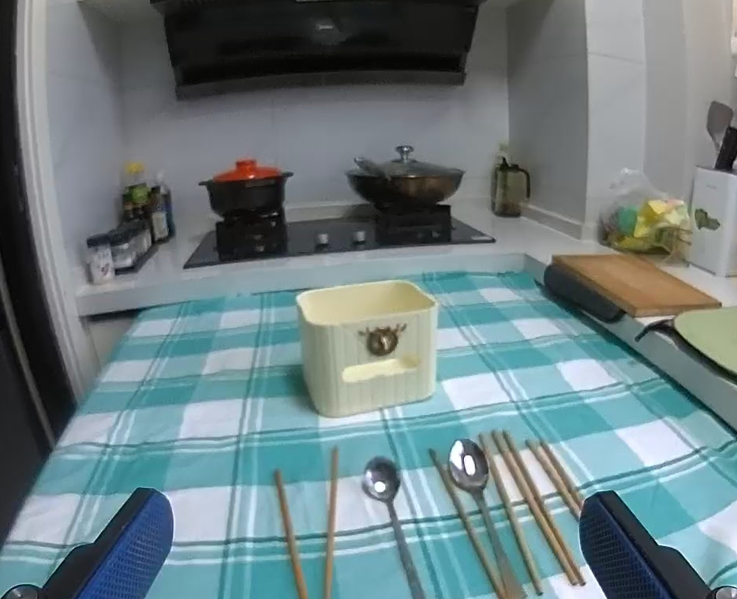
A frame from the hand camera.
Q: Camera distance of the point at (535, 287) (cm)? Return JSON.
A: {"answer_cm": 100.2}
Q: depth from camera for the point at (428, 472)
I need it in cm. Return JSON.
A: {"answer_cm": 47.1}
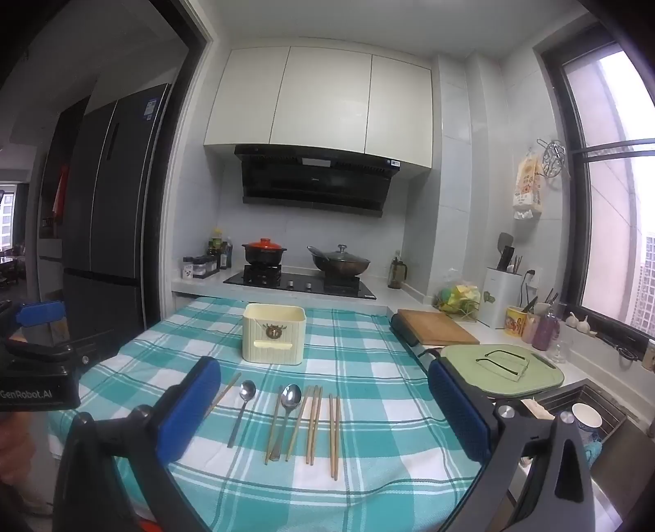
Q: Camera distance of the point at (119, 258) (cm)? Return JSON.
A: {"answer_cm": 95.5}
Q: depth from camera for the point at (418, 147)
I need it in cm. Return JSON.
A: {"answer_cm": 113.5}
